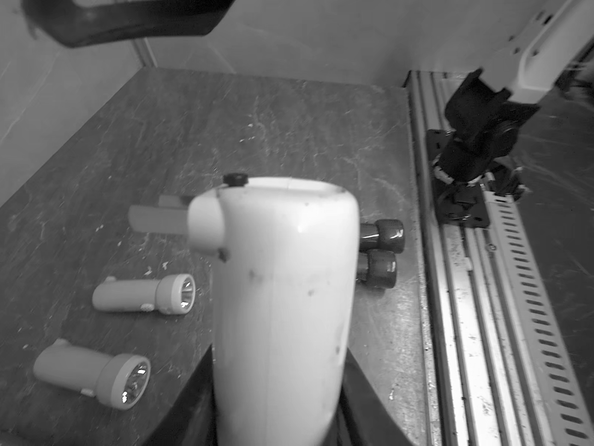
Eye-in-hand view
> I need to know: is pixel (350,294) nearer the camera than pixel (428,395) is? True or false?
True.
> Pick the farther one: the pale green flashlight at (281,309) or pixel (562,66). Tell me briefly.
Pixel (562,66) lies farther out.
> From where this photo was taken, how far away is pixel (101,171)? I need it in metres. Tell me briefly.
It's 0.457 m away.
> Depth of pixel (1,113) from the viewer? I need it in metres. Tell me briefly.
Estimated at 0.395 m.
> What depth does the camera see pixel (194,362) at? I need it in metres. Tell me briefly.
0.296 m.
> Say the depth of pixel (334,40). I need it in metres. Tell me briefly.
I'd estimate 0.598 m.
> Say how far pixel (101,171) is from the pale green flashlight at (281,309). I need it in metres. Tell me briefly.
I get 0.565 m.
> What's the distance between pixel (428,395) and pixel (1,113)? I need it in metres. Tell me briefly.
Estimated: 0.761 m.
